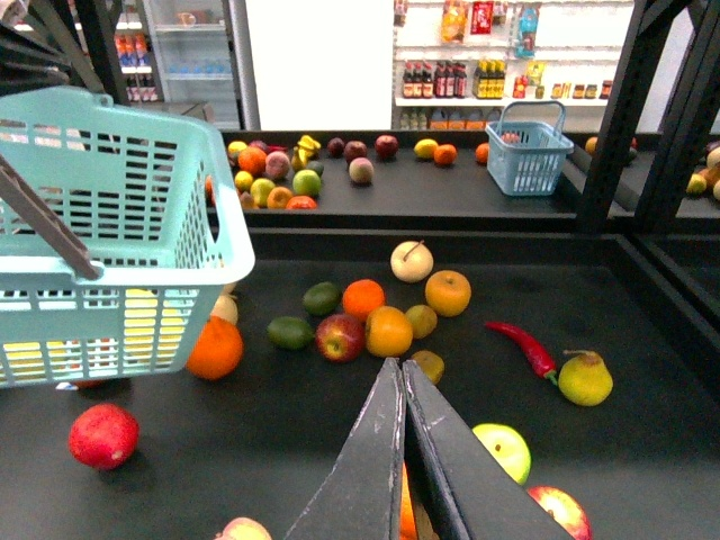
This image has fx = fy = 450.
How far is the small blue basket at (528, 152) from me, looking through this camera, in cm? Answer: 134.8cm, roughly.
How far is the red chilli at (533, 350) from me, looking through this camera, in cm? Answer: 74.0cm, roughly.
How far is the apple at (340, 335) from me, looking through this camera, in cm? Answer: 71.6cm, roughly.
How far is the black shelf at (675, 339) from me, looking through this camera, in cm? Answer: 77.6cm, roughly.
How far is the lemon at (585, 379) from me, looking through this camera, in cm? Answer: 64.4cm, roughly.
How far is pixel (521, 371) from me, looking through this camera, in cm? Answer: 72.8cm, roughly.
